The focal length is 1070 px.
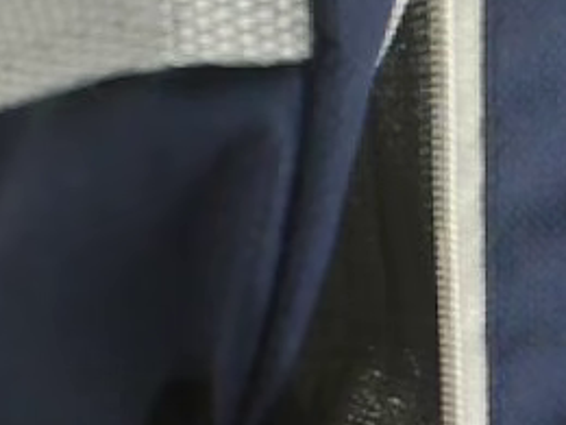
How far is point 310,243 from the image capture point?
0.335 ft

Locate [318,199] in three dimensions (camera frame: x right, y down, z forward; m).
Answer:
(0.003, -0.001, 0.100)

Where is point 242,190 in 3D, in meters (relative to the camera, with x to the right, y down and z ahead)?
(-0.004, -0.002, 0.104)

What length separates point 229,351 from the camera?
10.5 cm

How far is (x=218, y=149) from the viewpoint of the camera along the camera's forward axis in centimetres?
10.5

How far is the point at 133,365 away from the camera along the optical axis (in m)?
0.116

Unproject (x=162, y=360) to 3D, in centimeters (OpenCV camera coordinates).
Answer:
(-1.3, 1.6, 11.3)

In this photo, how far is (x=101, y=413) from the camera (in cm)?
11.9

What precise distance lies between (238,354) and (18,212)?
0.033m

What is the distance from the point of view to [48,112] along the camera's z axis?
117 mm

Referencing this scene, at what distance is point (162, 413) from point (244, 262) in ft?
0.059

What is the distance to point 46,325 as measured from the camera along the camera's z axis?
12.1 cm

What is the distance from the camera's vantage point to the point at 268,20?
9.9 centimetres

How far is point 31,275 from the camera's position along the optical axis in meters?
0.121
